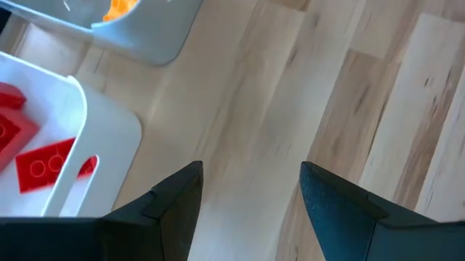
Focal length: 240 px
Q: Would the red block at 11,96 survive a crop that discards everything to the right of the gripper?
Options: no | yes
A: yes
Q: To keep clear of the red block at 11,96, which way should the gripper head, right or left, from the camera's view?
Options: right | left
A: right
